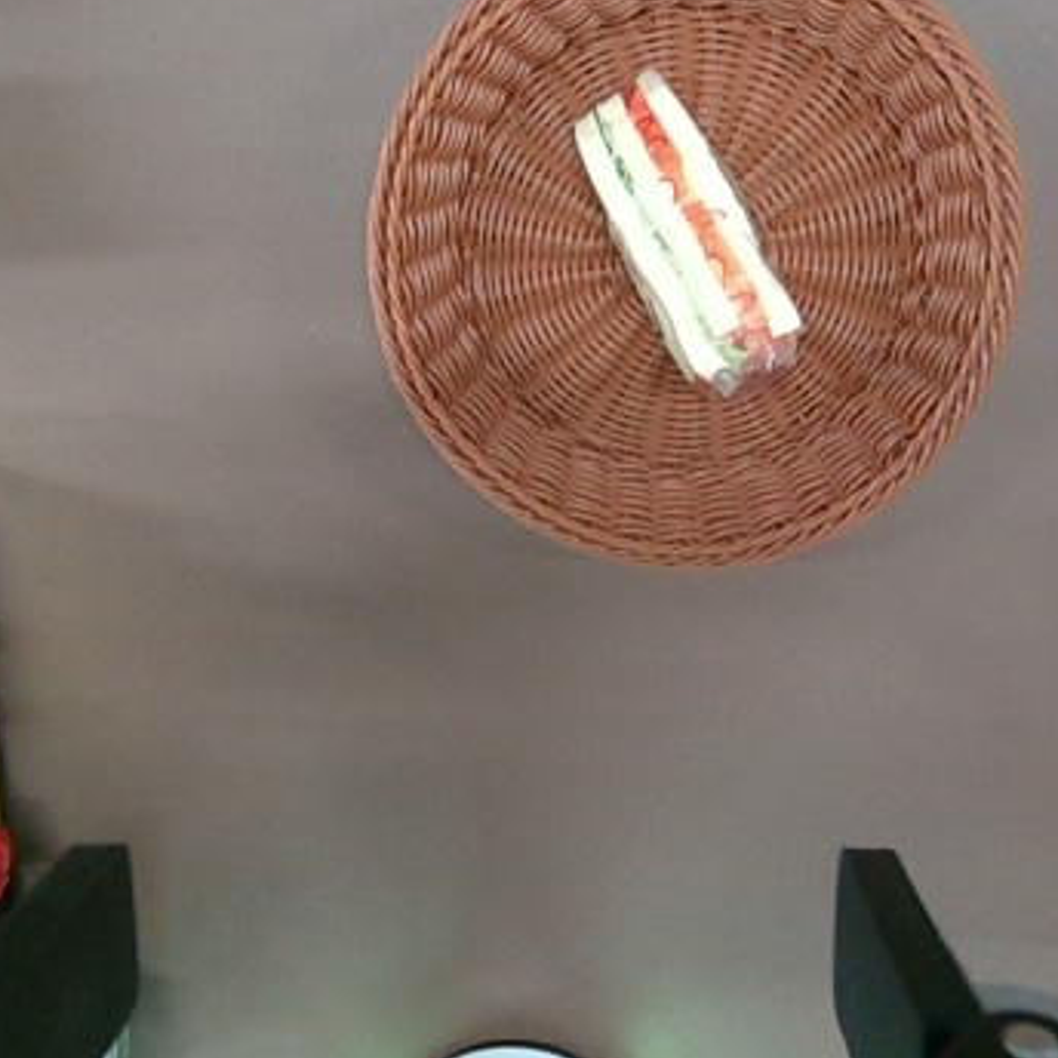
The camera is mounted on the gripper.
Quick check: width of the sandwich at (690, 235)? About 5cm.
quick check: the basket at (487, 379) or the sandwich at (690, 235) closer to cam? The sandwich.
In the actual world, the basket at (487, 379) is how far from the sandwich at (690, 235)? About 15cm.
